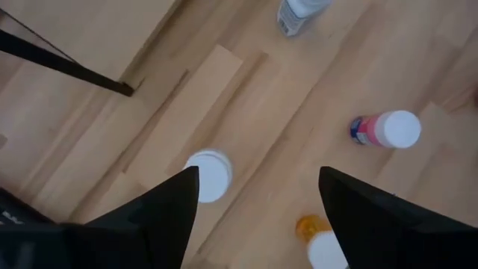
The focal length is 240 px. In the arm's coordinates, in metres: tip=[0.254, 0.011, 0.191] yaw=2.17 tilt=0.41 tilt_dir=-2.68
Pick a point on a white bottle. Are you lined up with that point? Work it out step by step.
White bottle: pixel (291, 19)
Spot straight below the gripper: (240, 160)
Offset right in the picture ~ 0.057 m
Offset up in the picture ~ 0.163 m
Picture right, in the arm's axes = (cos(yaw), sin(yaw)) = (cos(2.17), sin(2.17)) = (-0.564, 0.826)
Picture up, in the arm's axes = (-sin(yaw), cos(yaw)) = (-0.826, -0.564)
Move = offset right * picture right + offset up * picture up = 0.057 * (-0.564, 0.826) + 0.163 * (-0.826, -0.564) = (-0.167, -0.045) m
Goal = tip + move = (0.254, 0.011) + (-0.167, -0.045) = (0.087, -0.034) m
Distance to move = sqrt((-0.167)**2 + (-0.045)**2) = 0.173 m
Lined up (within 0.02 m)? 0.173 >= 0.02, so no
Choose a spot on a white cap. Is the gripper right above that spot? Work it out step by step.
White cap: pixel (210, 159)
Spot straight below the gripper: (240, 160)
Offset right in the picture ~ -0.032 m
Offset up in the picture ~ 0.005 m
Picture right, in the arm's axes = (cos(yaw), sin(yaw)) = (cos(2.17), sin(2.17)) = (-0.564, 0.826)
Picture up, in the arm's axes = (-sin(yaw), cos(yaw)) = (-0.826, -0.564)
Move = offset right * picture right + offset up * picture up = -0.032 * (-0.564, 0.826) + 0.005 * (-0.826, -0.564) = (0.014, -0.029) m
Goal = tip + move = (0.254, 0.011) + (0.014, -0.029) = (0.268, -0.018) m
Distance to move = sqrt(0.014**2 + (-0.029)**2) = 0.032 m
Lined up (within 0.02 m)? 0.032 >= 0.02, so no
